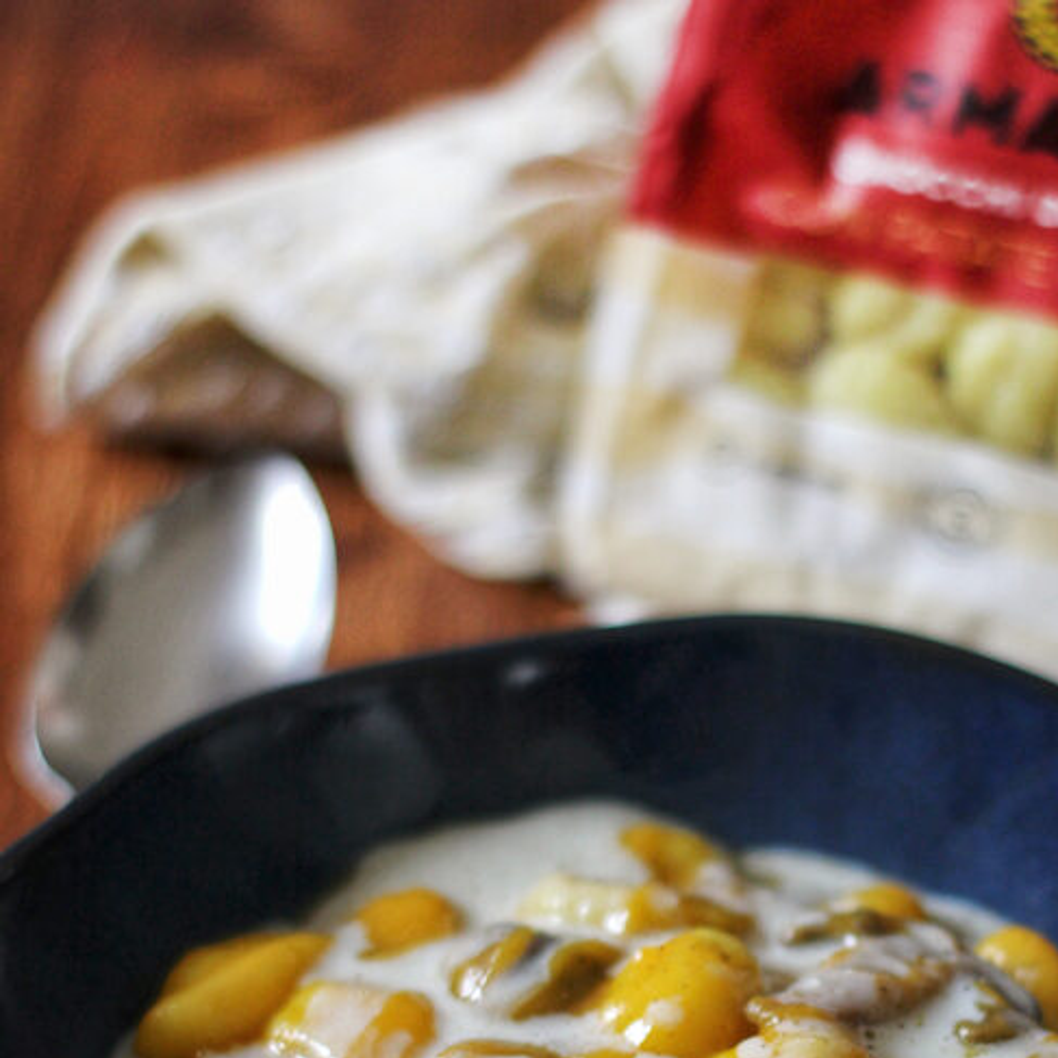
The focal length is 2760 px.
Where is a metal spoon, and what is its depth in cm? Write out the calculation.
Location: (185, 618)
Edges: (29, 765), (316, 496)
Size in the image = √((316 - 29)² + (765 - 496)²) = 393 px
Real size ≈ 6.4 cm
Distance from the camera = focal length × real size / size in the image = 2760 × 6.4 / 393 = 44.9 cm
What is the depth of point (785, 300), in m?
0.449
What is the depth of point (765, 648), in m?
0.388
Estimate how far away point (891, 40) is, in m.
0.437
